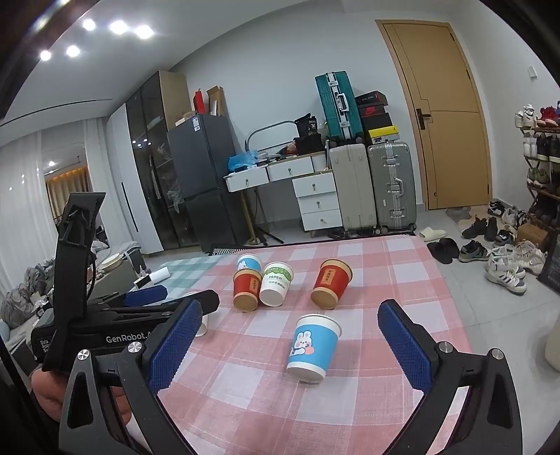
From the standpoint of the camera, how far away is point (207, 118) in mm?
1802

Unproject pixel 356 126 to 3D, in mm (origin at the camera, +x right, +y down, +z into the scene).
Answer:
(545, -928, 1493)

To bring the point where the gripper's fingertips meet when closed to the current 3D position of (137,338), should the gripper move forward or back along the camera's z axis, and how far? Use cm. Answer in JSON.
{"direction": "back", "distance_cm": 3.4}

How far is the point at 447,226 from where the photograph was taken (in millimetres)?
1526

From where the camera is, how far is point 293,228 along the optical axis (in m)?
2.375

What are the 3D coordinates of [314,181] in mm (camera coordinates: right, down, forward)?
(209, -502, 1724)

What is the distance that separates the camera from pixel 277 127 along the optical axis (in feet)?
6.576

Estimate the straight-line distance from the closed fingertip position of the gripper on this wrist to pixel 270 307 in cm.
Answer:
34.6

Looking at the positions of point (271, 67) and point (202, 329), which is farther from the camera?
point (271, 67)

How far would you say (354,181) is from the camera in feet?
5.341

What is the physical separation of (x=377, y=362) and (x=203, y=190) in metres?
2.135

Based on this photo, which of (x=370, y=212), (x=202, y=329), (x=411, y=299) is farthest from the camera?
(x=370, y=212)

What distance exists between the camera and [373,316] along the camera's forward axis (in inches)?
13.76

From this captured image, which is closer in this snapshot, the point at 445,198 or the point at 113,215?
the point at 445,198

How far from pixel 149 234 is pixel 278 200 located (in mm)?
1915

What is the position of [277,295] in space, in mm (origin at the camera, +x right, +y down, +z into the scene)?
(-25, 111, 435)

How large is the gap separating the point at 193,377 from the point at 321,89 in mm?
1920

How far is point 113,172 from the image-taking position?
94.38 inches

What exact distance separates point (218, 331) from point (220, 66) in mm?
2838

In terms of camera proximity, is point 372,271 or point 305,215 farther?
point 305,215

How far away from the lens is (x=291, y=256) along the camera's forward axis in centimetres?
67.4

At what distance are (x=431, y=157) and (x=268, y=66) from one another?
79.09 inches

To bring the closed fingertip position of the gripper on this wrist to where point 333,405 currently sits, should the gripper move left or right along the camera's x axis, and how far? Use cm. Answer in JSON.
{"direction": "right", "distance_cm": 5.7}

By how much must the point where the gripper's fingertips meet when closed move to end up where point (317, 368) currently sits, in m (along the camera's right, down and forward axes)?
(0.034, 0.122, 0.108)

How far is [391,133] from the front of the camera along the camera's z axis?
148.6cm

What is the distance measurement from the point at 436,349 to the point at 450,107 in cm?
260.2

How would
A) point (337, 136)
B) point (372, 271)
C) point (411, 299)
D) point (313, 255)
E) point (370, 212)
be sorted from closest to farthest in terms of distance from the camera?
point (411, 299) < point (372, 271) < point (313, 255) < point (337, 136) < point (370, 212)
